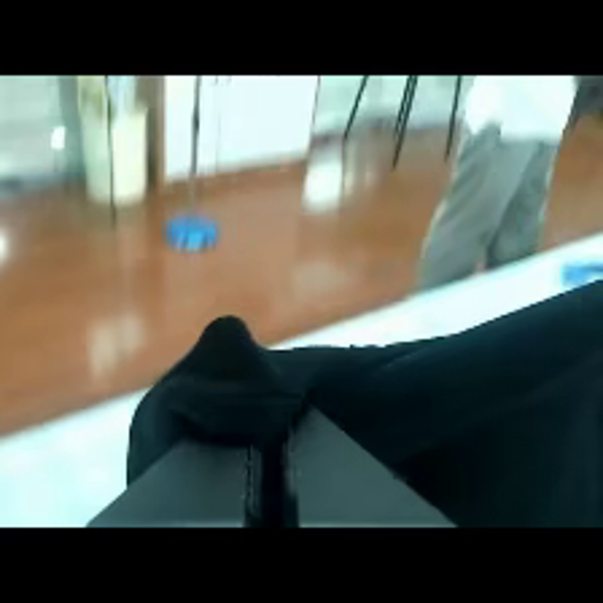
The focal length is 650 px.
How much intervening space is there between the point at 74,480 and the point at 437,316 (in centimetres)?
70.9

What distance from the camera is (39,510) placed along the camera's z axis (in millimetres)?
770

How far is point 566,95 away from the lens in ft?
5.08

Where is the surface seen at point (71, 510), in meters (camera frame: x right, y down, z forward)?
(-0.251, 0.238, 0.775)

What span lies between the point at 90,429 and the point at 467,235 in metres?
1.22

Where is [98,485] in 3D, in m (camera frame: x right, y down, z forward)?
(-0.228, 0.217, 0.806)

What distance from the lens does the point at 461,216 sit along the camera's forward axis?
173.9 centimetres

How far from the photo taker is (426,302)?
1.24 m

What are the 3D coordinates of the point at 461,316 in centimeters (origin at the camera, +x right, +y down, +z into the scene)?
(34.1, 0.8, 122.1)

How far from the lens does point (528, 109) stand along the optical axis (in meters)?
1.57

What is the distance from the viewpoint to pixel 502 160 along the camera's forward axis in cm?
163.0

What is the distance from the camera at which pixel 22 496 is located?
2.566 feet

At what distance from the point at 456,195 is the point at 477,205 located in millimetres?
65

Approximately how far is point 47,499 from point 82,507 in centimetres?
4.5

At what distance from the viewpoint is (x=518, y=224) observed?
71.26 inches

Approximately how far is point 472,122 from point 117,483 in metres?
1.25

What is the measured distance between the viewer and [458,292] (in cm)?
128.4
